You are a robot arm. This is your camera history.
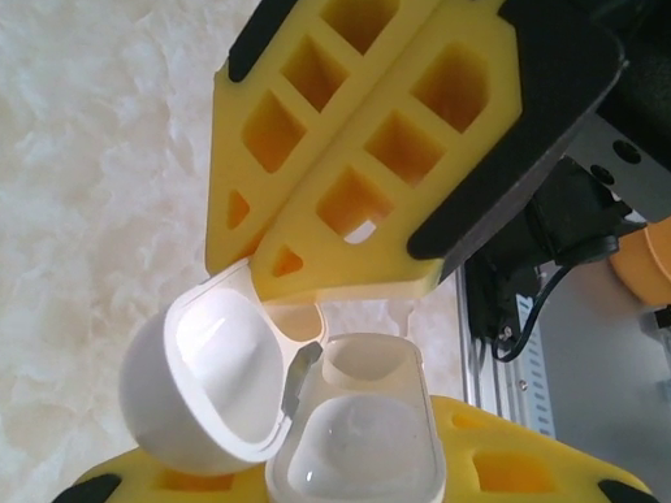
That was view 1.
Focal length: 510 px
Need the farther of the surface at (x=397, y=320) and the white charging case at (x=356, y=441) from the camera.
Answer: Probably the surface at (x=397, y=320).
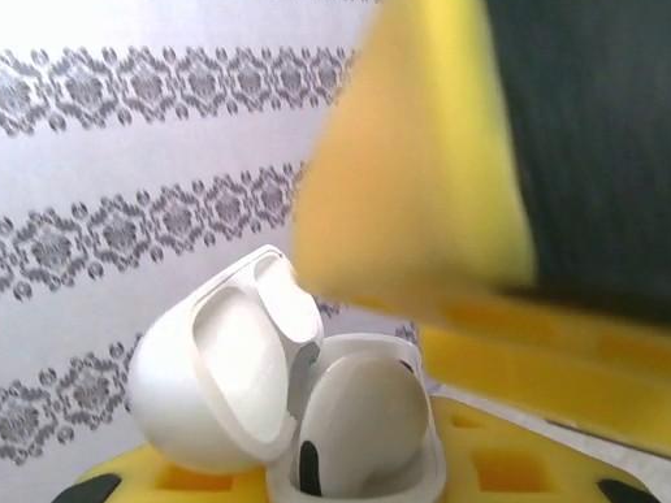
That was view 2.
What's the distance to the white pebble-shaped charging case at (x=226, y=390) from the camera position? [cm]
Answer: It's roughly 5.8 centimeters from the lens.
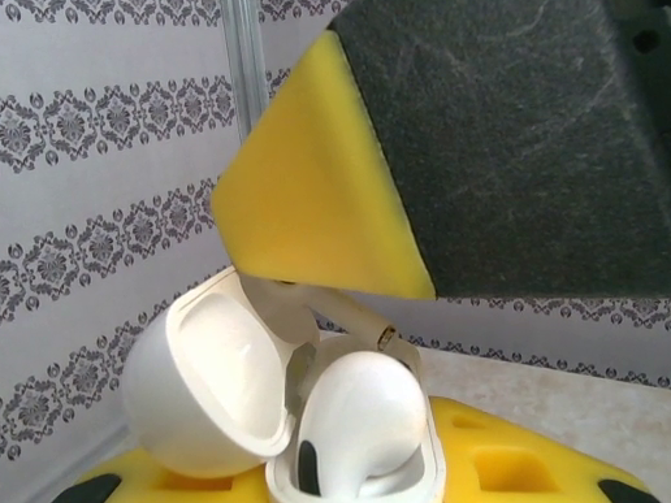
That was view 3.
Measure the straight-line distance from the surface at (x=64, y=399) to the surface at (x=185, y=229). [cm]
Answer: 24.5 centimeters
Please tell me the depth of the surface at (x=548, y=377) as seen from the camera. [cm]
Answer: It's roughly 60.2 centimeters from the lens.
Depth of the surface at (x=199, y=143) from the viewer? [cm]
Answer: It's roughly 69.5 centimeters from the lens.
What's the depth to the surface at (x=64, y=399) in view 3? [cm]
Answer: Approximately 55.5 centimeters.
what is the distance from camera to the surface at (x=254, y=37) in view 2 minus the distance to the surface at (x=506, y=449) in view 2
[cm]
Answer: Looks like 50.9 centimeters.
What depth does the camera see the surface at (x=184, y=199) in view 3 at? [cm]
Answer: The camera is 67.9 centimeters from the surface at (x=184, y=199) in view 3.
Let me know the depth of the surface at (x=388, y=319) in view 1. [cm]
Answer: Close to 38.6 centimeters.
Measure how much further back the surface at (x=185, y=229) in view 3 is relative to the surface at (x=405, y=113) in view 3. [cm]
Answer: That's about 62.4 centimeters.
